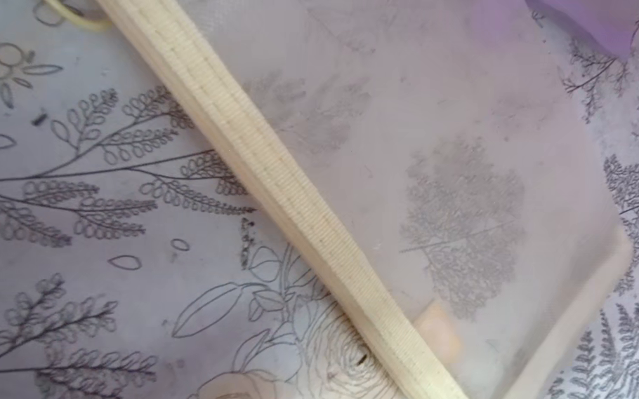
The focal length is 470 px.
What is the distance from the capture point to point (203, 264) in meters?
0.133

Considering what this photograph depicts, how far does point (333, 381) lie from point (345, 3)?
0.362 feet

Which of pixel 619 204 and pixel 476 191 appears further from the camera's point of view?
pixel 619 204

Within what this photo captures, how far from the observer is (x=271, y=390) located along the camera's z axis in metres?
0.139

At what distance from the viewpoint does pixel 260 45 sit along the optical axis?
0.453ft

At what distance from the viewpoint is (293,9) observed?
0.141 meters

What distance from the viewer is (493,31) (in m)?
0.171

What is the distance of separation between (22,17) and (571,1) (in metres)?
0.191

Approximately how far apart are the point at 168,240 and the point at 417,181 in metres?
0.079

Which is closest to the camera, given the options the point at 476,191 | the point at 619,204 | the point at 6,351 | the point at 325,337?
the point at 6,351

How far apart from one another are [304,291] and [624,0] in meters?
0.193

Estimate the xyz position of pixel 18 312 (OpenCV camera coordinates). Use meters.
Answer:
(-0.067, 0.024, 0.118)

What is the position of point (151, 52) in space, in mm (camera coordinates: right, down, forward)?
(-40, -34, 121)

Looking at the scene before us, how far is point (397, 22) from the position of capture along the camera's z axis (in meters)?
0.155

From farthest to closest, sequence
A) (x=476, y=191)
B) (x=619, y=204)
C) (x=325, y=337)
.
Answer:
(x=619, y=204) → (x=476, y=191) → (x=325, y=337)

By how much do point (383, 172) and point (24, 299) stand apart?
0.099m

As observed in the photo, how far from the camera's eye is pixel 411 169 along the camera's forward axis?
157 millimetres

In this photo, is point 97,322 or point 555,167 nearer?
point 97,322

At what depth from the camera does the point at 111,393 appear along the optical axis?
124 mm

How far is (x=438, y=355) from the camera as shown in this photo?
0.160 metres

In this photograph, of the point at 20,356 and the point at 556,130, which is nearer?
the point at 20,356

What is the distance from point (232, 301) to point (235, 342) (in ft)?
0.035

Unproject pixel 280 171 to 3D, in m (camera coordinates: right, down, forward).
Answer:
(-0.010, -0.007, 0.133)
